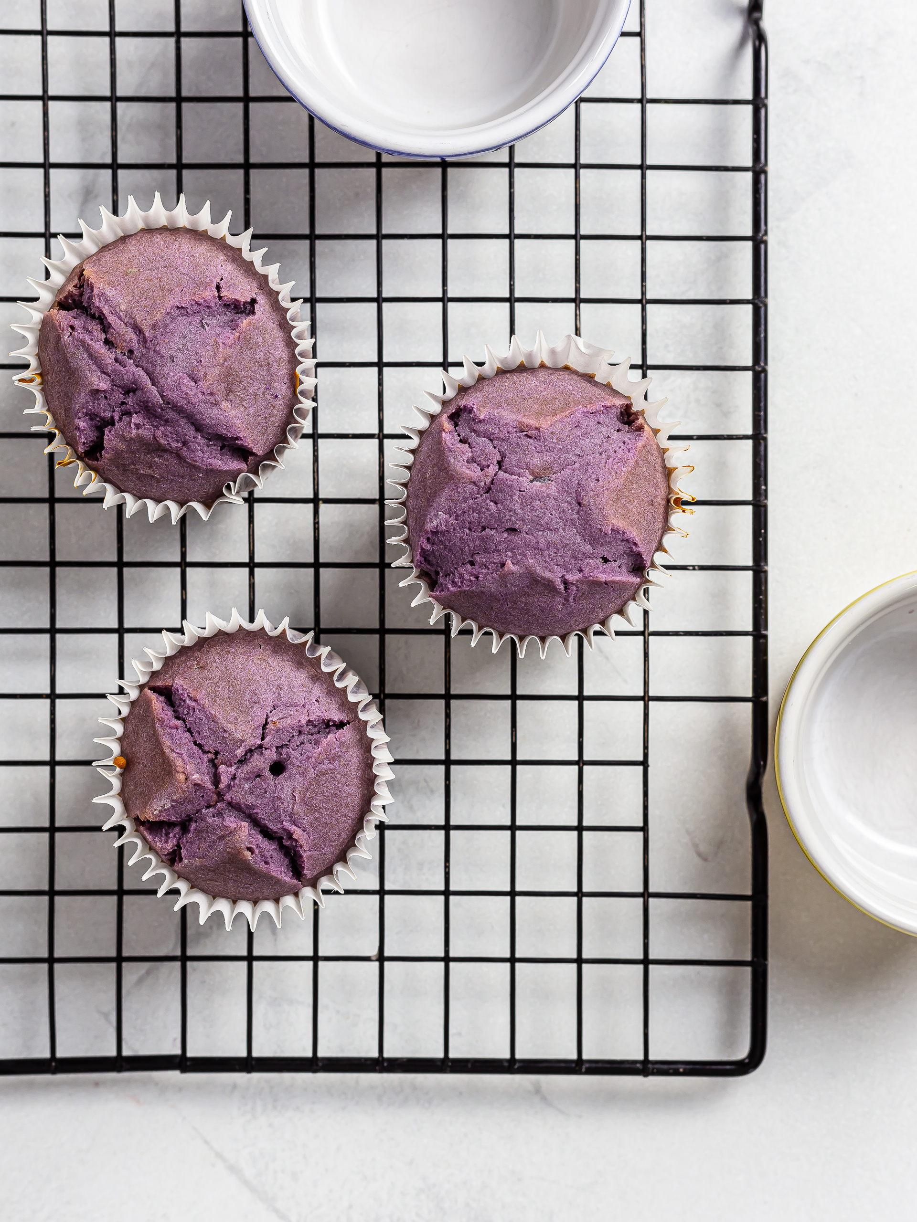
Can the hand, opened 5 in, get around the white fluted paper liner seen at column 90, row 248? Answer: Yes.
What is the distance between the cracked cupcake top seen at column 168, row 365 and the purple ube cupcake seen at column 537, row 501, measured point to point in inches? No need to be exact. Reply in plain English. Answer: A straight line from the cracked cupcake top seen at column 168, row 365 to the purple ube cupcake seen at column 537, row 501 would be 3 in long.
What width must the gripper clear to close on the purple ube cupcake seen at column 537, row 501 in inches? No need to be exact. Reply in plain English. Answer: The purple ube cupcake seen at column 537, row 501 is approximately 2 in in width.
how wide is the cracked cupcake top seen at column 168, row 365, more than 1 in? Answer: Yes.
